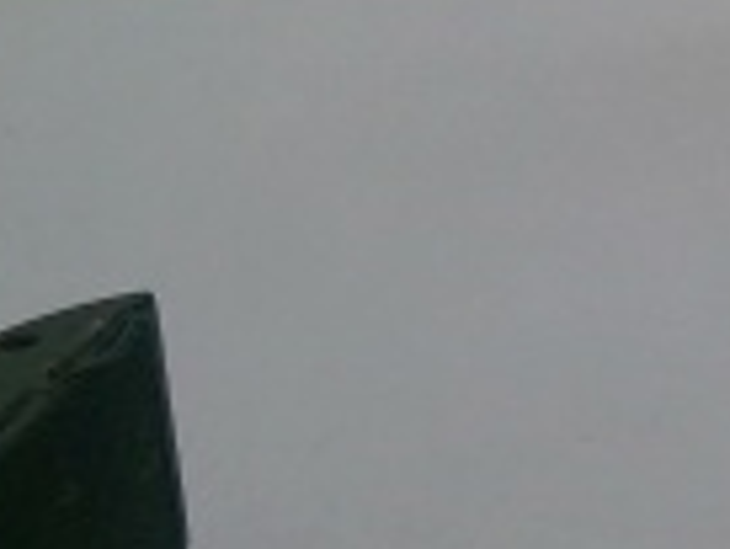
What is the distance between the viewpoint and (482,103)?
311 millimetres

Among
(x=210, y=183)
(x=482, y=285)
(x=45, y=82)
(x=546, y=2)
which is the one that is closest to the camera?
(x=482, y=285)

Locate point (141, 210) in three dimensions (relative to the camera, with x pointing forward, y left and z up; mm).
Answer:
(273, 47, 14)

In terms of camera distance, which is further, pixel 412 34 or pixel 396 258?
pixel 412 34

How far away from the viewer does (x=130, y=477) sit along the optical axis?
90 mm

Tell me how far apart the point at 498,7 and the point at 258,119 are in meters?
0.10

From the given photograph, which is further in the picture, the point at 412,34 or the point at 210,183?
the point at 412,34

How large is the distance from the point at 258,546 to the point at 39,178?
13.2cm

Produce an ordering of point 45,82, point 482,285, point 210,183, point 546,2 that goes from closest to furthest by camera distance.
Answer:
point 482,285
point 210,183
point 45,82
point 546,2

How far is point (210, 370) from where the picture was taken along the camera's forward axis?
0.22m

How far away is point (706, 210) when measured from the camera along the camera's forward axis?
261 mm

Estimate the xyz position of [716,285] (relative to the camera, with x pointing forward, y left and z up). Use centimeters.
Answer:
(23.6, -7.4, -0.2)

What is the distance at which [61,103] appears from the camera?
0.32m

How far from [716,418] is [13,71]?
0.22 m

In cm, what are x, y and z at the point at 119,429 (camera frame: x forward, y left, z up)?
(8.9, 1.7, -1.1)

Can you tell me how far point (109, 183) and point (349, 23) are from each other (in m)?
0.11

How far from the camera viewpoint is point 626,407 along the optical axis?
0.20m

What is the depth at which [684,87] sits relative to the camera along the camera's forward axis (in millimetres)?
315

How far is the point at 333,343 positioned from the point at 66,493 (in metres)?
0.15

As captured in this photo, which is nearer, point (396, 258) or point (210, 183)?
point (396, 258)

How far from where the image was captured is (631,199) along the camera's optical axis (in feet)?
0.88

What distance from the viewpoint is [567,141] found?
292mm

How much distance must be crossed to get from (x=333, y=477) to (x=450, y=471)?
0.02 m
